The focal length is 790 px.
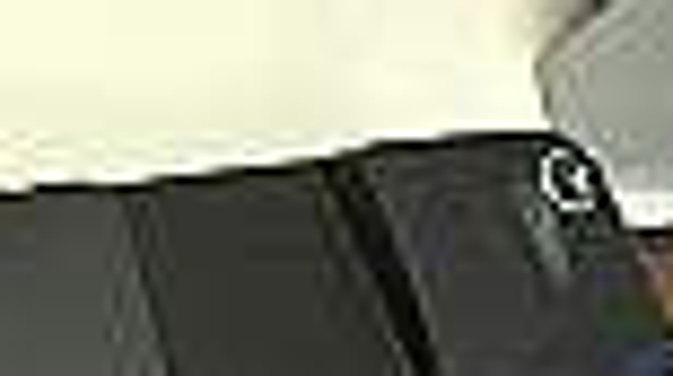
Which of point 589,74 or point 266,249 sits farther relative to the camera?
point 589,74

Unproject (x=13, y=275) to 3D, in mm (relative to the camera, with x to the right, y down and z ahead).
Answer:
(-192, 51, 448)

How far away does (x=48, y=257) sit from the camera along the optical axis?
0.46 meters

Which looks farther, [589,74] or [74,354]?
[589,74]

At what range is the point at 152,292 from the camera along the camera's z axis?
0.52 m

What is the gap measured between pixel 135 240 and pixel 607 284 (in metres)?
0.37

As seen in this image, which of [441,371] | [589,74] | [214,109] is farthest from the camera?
[589,74]

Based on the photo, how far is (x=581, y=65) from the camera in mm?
1091

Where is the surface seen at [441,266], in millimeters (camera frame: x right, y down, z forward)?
(73, 58, 588)

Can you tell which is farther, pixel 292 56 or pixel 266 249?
pixel 292 56

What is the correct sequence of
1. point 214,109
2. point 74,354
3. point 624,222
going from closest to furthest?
1. point 74,354
2. point 624,222
3. point 214,109

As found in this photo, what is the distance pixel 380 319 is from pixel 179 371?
157 millimetres

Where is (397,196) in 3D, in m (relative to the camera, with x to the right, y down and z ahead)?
(0.043, 0.007, 0.598)

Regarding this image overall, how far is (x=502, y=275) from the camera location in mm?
612

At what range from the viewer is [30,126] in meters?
0.78

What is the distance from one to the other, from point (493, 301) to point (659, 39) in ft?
1.83

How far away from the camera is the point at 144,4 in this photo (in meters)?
0.89

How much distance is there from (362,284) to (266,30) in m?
0.45

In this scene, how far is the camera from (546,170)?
67.1cm

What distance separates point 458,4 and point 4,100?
613 mm

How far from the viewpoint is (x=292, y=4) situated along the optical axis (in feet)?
3.22

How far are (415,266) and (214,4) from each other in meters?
0.49

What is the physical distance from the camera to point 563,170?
677mm
